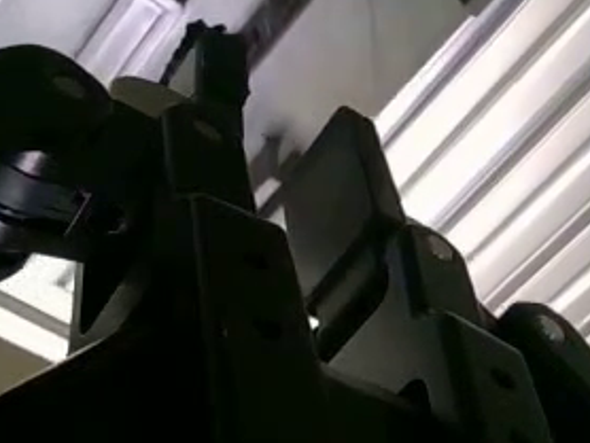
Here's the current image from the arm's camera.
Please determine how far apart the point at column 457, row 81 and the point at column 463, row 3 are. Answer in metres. 0.047 metres
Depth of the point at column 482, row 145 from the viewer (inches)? 11.4 inches
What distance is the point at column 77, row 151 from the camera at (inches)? 3.9 inches
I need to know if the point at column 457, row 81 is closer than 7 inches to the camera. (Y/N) N
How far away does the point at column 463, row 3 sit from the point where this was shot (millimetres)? 230 millimetres
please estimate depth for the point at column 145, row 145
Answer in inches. 4.2 inches
